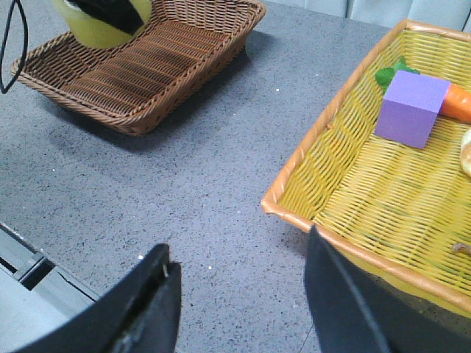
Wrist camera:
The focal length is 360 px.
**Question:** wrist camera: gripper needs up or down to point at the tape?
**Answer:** up

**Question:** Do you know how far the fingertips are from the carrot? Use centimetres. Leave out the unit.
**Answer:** 44.2

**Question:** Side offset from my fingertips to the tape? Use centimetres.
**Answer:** left: 16.6

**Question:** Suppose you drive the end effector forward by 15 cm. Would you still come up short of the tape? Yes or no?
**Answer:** Yes.

